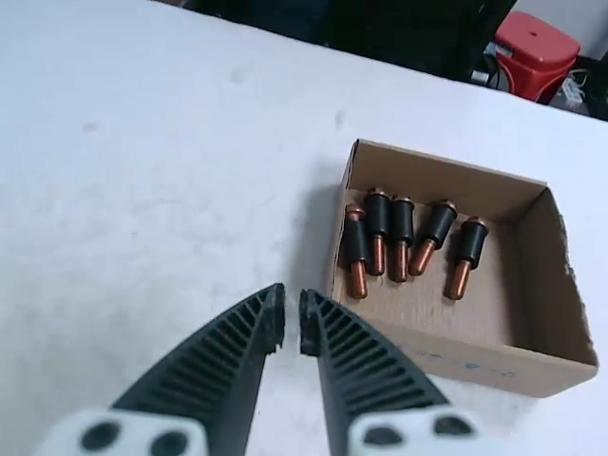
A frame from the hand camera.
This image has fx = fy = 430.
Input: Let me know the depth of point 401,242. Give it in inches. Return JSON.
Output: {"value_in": 12.4}
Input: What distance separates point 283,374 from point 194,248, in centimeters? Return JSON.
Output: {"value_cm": 10.7}
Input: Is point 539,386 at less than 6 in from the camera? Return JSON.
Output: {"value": false}
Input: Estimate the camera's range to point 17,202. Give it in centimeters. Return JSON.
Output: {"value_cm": 30.1}
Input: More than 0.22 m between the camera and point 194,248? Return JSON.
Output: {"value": true}
